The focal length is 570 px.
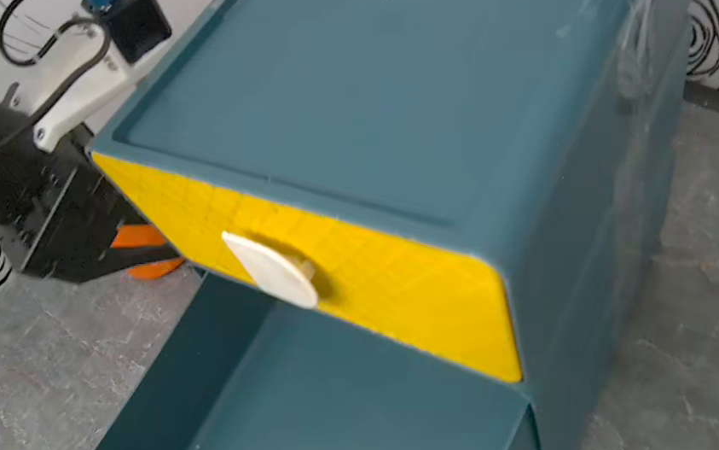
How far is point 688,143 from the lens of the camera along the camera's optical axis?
42.0 centimetres

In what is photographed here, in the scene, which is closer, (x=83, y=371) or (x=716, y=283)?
(x=716, y=283)

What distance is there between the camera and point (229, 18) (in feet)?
0.882

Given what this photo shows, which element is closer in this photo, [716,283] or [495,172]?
[495,172]

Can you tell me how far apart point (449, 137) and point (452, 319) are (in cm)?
5.2

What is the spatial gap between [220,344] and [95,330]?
0.253 m

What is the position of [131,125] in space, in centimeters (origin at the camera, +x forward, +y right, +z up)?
(24.4, -9.1, 3.5)

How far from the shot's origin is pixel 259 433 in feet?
1.022

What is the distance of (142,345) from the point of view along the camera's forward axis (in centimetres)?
49.3

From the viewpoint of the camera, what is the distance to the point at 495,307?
16.0 centimetres

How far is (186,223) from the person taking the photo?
0.239m

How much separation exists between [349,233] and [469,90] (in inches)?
2.25

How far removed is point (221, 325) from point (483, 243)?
0.218 m

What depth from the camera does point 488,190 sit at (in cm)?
15.9

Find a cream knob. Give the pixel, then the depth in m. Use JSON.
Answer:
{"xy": [272, 267], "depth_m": 0.211}

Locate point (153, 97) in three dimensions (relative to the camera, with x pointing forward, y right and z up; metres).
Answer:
(0.250, -0.083, 0.046)

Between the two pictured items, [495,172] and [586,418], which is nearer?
[495,172]

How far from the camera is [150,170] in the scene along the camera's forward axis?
8.72 inches
